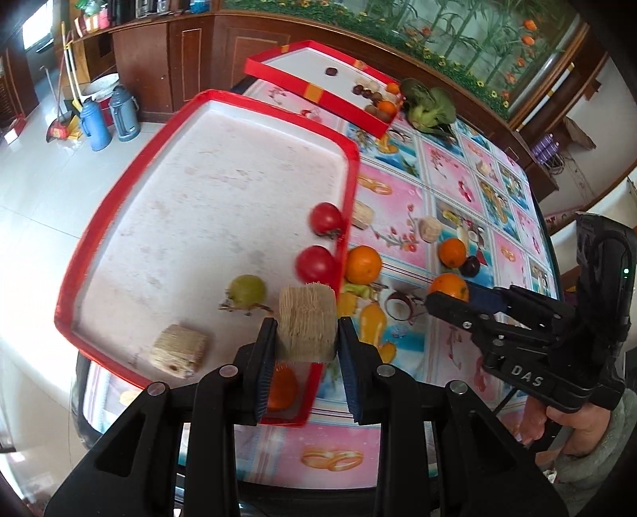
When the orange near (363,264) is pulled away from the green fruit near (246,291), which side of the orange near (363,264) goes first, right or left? right
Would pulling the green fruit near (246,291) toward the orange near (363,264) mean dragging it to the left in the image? no
